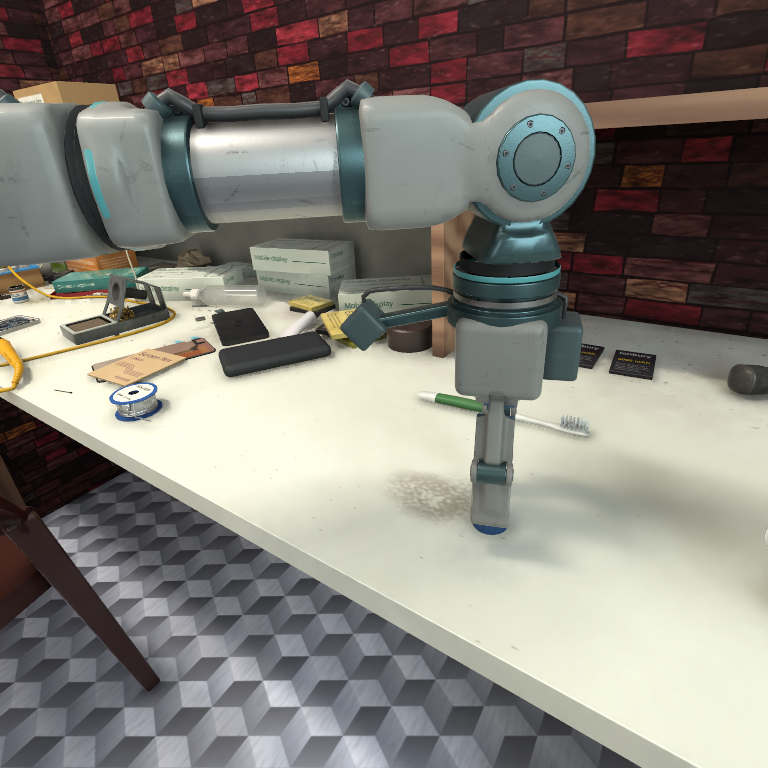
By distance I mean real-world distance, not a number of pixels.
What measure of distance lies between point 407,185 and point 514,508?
0.267 m

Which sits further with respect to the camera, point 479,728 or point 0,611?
point 479,728

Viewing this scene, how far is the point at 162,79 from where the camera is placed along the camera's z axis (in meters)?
1.123

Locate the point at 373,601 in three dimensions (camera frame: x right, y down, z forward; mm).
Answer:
(-7, 150, 332)

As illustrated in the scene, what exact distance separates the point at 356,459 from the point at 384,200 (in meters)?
0.277

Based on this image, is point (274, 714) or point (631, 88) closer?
point (631, 88)

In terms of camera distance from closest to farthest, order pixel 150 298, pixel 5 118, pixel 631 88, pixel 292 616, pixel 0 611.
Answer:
pixel 5 118 < pixel 631 88 < pixel 0 611 < pixel 150 298 < pixel 292 616

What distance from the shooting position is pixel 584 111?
0.232 m

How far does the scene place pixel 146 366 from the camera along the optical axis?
0.678 meters

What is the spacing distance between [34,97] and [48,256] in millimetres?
1185

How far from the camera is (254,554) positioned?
1369mm

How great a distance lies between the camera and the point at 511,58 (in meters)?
0.700

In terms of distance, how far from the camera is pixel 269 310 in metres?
0.899

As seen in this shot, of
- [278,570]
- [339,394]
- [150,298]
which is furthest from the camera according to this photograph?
[278,570]

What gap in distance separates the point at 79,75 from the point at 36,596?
1.310m

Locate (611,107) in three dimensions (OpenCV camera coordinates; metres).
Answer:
(0.190, -0.230, 0.400)

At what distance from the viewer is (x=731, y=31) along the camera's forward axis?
561mm

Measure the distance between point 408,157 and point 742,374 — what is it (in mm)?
478

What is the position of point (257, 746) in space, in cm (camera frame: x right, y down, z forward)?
(-24.5, 70.2, 92.9)

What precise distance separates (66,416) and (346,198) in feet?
1.656

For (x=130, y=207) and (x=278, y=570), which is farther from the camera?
(x=278, y=570)

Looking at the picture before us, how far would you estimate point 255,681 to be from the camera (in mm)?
1043

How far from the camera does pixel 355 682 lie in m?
1.029
